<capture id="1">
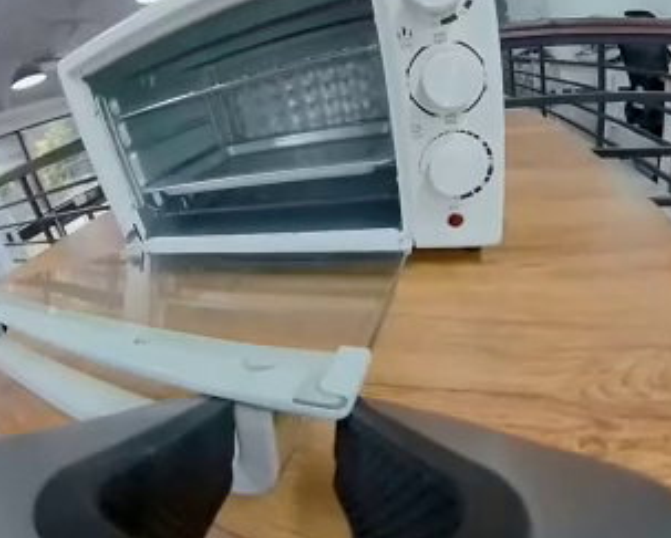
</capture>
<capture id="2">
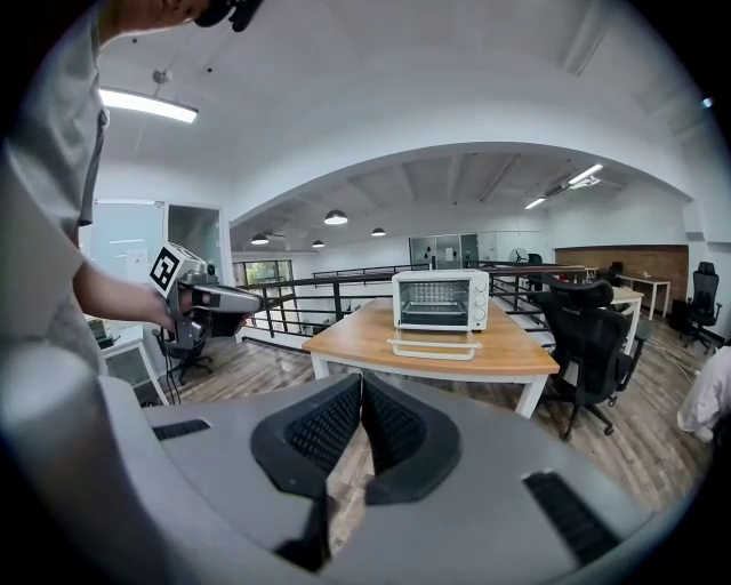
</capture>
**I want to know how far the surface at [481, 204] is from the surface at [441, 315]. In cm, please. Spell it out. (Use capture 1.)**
Nine centimetres

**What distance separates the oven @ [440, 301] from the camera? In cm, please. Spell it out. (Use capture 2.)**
Ninety-seven centimetres

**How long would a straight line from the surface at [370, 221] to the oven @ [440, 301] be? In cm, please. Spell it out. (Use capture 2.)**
Six hundred thirteen centimetres

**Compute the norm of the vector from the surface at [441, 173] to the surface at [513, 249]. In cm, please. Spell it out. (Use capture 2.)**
Four hundred seventeen centimetres

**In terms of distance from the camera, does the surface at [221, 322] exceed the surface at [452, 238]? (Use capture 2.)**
No

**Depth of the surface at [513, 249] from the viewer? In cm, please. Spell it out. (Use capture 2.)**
Five hundred thirty-two centimetres

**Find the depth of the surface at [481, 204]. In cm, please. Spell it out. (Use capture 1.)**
Twenty-five centimetres

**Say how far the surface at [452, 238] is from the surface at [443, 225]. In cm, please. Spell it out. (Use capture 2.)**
Sixty-nine centimetres

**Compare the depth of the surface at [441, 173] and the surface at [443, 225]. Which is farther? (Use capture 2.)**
The surface at [443, 225]

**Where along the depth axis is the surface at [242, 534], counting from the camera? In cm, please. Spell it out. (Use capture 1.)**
Fourteen centimetres

